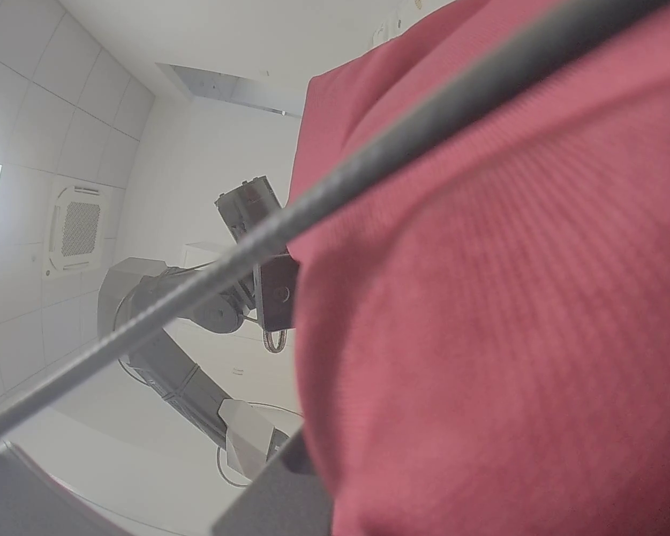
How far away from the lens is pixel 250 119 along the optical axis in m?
3.127

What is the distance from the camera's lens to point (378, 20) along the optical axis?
1022 mm

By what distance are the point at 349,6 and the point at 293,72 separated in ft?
2.920

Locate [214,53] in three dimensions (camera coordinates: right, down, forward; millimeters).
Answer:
(-1000, -1577, 1716)

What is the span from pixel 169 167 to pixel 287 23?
2272mm

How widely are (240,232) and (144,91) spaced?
369.7 centimetres

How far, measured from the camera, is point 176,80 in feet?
8.024

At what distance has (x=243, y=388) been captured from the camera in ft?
9.536

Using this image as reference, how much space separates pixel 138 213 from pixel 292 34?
2.539 metres

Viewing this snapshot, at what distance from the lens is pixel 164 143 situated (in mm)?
2821

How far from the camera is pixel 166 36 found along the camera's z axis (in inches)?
61.16

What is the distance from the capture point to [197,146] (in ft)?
9.577

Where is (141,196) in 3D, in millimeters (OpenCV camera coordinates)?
(-2186, -721, 2798)

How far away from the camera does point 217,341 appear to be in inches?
112.66

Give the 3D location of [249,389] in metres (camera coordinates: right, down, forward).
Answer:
(-0.935, 1.301, 2.922)

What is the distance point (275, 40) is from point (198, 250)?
194.3cm

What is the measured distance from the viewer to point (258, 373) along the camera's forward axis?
2.949 meters
